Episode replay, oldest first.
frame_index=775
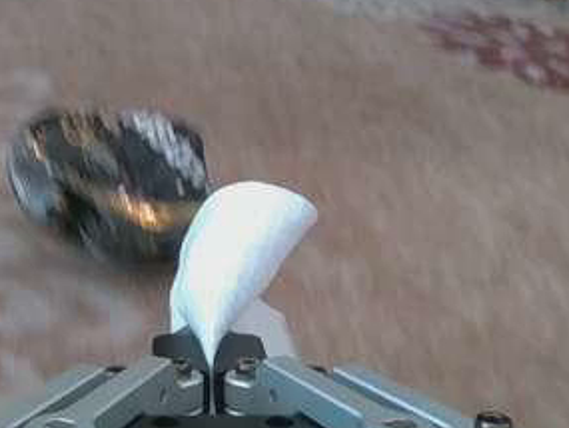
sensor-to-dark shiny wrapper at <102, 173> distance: 32.4 cm
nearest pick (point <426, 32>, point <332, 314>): Point <332, 314>
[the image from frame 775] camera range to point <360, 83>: 58.6 cm
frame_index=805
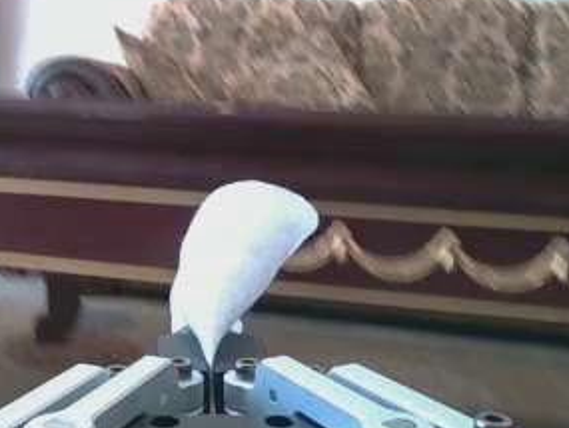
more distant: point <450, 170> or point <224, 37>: Point <224, 37>
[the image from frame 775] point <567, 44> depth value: 78.7 cm
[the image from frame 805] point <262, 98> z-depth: 239.5 cm
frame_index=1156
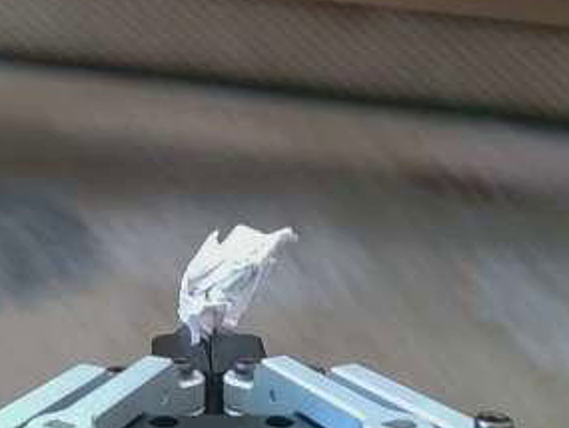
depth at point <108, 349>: 66.7 cm
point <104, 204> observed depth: 101.2 cm
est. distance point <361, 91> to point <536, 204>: 70.0 cm
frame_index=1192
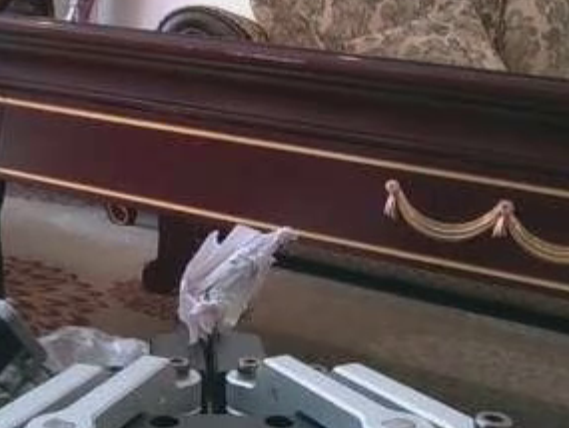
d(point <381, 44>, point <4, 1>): 116.2 cm
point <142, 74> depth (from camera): 89.8 cm
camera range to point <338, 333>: 164.2 cm
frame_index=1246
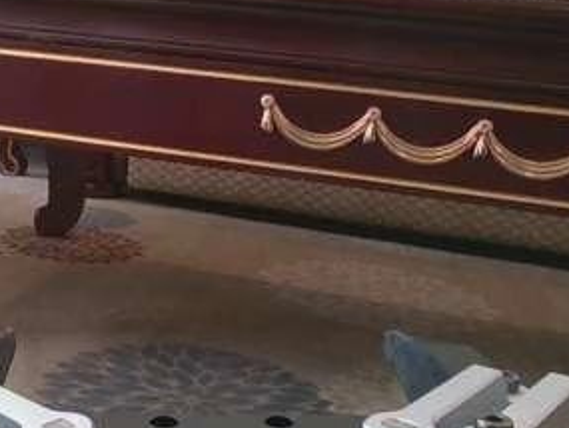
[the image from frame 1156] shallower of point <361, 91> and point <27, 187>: Point <27, 187>
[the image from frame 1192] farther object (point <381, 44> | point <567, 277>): Point <381, 44>
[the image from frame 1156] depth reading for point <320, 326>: 77.1 cm
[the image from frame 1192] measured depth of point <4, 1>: 169.6 cm
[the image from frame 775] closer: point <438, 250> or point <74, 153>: Point <74, 153>
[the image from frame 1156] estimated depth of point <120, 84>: 182.8 cm
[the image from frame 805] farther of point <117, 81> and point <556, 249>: Point <117, 81>
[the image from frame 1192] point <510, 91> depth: 77.7 cm
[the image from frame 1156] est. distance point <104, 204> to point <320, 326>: 38.0 cm
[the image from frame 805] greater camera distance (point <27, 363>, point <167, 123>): Point <27, 363>
